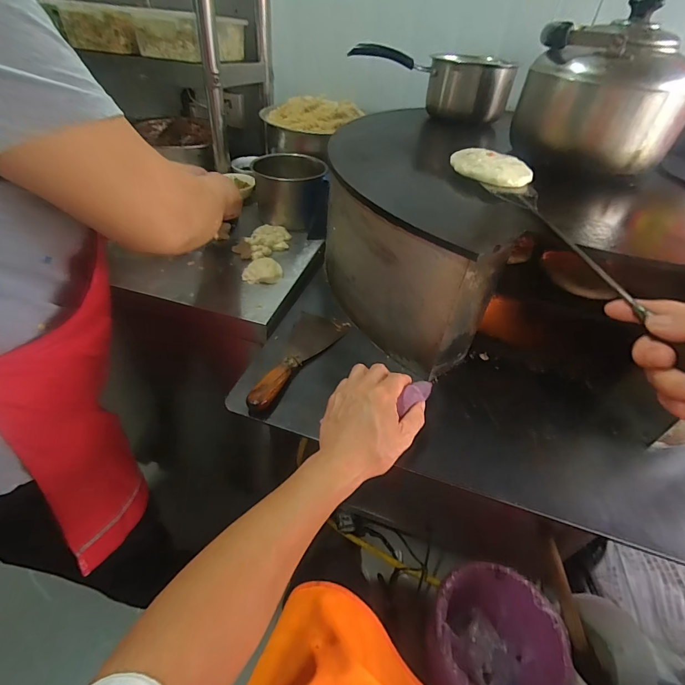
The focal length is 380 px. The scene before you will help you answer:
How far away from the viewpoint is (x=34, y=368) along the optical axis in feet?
1.26

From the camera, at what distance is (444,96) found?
28.51 inches

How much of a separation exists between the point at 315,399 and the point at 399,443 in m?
0.13

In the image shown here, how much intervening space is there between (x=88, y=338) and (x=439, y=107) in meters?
0.73

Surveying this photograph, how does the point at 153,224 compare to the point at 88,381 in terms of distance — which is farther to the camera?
the point at 88,381

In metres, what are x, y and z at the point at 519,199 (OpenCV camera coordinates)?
(0.214, -0.173, 0.457)

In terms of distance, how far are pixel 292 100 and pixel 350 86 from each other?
157 mm

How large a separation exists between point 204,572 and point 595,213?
2.202ft

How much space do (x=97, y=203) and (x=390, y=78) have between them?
0.85m

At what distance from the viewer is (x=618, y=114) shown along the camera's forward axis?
19.81 inches

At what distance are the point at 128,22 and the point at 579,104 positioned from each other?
819 mm

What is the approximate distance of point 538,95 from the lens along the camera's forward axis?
543 mm

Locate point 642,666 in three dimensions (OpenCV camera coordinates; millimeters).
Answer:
(652, 703, 819)

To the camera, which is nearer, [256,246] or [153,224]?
[153,224]

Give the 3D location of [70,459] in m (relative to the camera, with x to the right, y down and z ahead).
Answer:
(-0.333, 0.143, 0.462)

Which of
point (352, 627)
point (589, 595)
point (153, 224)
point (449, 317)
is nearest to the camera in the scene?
point (153, 224)

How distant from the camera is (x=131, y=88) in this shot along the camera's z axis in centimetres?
98.9

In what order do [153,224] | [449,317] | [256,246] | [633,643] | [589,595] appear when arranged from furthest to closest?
[589,595]
[633,643]
[256,246]
[449,317]
[153,224]

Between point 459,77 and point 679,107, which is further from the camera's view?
point 459,77

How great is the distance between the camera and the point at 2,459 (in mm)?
387

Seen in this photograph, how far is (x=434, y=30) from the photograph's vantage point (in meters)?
0.85

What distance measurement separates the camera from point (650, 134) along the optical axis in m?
0.51

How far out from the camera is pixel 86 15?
0.73 meters
